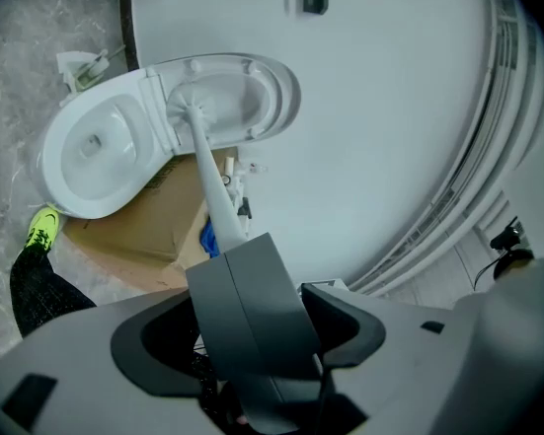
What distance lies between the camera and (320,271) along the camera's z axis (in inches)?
84.34

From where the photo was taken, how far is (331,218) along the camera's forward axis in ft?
4.26

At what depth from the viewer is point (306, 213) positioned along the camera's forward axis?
4.052ft

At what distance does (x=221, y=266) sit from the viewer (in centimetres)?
9.4

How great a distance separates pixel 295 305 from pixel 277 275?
0.02 metres

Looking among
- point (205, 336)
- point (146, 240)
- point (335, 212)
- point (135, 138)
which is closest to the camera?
point (205, 336)

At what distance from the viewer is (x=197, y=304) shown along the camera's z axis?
0.260 ft

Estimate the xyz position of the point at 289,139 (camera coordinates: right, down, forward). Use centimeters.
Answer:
(11.0, -45.5, 81.0)

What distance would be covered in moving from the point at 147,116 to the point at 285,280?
0.69 meters

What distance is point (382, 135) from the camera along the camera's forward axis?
77.4cm

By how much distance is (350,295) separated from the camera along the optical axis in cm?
8.4

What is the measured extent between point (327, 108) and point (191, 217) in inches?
33.34

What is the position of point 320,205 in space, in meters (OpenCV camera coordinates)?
(0.389, -0.094, 1.178)

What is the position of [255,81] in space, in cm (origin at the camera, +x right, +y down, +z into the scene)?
(-5.5, -54.6, 46.6)

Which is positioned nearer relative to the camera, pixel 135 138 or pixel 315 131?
pixel 135 138

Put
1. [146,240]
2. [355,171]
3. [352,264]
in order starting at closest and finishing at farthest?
[146,240] → [355,171] → [352,264]

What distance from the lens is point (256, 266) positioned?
0.10 meters

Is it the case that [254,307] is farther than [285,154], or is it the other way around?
[285,154]

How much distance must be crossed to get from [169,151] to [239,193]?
1.417ft

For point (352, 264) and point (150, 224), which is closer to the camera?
point (150, 224)

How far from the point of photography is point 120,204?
0.33m

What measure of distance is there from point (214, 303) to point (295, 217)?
1210 millimetres

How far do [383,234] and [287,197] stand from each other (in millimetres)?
1313
